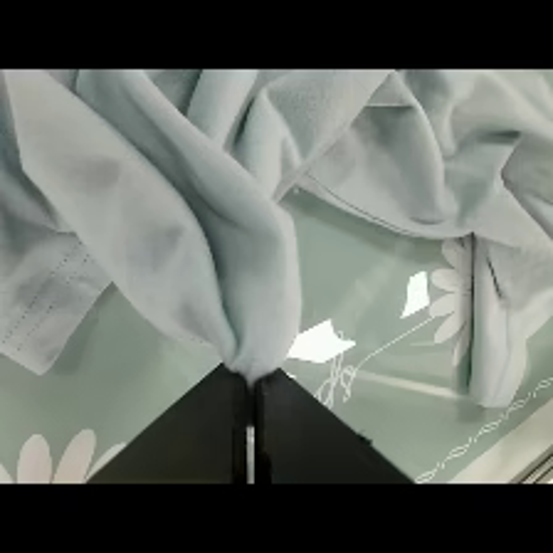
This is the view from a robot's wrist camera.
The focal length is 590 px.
Operator: How far from the camera would you say the surface at (341, 146) is? Measure in meters.
Robot: 0.294 metres
Operator: How far from the camera would you say the surface at (38, 386) is? Measure in meters.
Robot: 0.246 metres
Operator: Need depth of the surface at (470, 378) from the camera. Measure in meters.
Robot: 0.408 metres
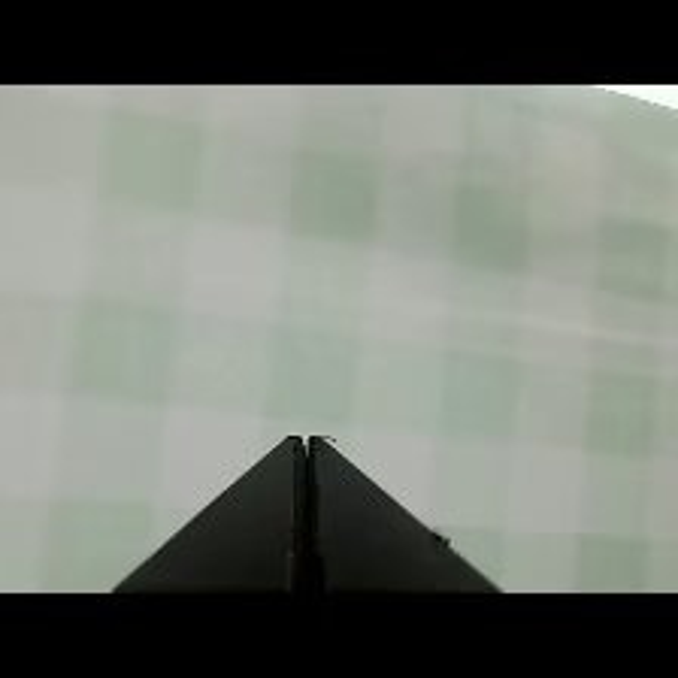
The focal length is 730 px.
Operator: How far from the camera would you say the surface at (570, 473) is? Measure in meters.
Robot: 0.338 metres
Operator: How far from the camera would you say the surface at (40, 428) is? Measure in meters.
Robot: 0.277 metres
Operator: Need depth of the surface at (567, 155) from the camera. Measure in meters.
Robot: 0.354 metres
